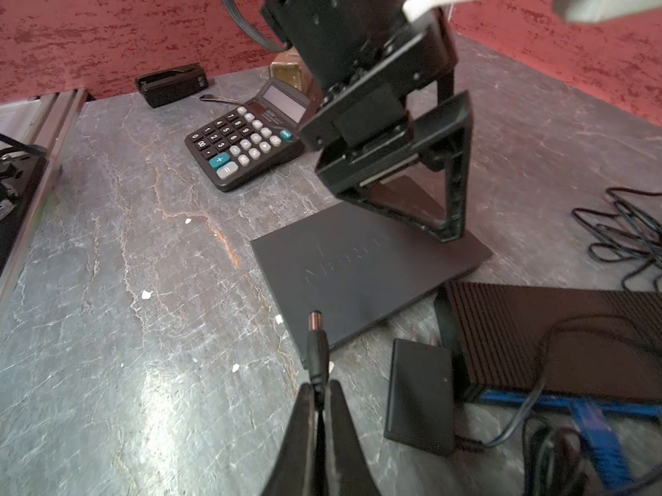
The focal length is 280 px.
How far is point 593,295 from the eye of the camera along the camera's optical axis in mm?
195

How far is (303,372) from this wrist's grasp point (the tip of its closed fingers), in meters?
0.10

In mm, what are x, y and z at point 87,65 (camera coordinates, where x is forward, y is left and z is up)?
(449, 422, 295)

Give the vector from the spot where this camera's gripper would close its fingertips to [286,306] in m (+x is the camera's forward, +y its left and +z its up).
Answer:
(0.099, 0.025, 0.010)

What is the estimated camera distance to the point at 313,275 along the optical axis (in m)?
0.21

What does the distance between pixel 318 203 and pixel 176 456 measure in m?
0.22

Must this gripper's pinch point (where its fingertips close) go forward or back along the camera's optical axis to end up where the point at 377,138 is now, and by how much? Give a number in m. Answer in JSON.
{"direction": "forward", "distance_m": 0.025}

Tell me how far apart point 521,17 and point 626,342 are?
54.9 centimetres

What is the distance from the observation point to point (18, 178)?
0.995 ft

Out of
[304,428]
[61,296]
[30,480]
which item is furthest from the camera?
[61,296]

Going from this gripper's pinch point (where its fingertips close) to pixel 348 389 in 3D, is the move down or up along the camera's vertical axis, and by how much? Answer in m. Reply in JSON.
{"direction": "down", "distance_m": 0.039}

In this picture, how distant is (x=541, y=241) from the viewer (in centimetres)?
25.8

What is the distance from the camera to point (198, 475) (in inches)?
6.27

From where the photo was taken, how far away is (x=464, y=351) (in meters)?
0.17

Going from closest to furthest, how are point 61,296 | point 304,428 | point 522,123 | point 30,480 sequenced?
point 304,428 < point 30,480 < point 61,296 < point 522,123

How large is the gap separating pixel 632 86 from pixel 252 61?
0.60 m

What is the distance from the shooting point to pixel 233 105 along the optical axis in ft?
1.36

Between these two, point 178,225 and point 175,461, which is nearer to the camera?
point 175,461

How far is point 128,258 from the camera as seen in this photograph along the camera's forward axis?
24.9 centimetres

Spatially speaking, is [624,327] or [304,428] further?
[624,327]

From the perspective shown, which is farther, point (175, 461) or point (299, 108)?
point (299, 108)

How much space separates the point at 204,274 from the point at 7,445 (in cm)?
15.0

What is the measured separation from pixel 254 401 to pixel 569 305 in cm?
21.2

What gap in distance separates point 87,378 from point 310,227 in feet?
0.62

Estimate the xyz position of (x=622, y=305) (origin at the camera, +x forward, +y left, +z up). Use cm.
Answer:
(19.1, -18.5, -3.4)

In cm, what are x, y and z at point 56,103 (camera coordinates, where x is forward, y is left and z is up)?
(43.3, 46.1, 22.7)

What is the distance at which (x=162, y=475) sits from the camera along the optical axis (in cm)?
15.9
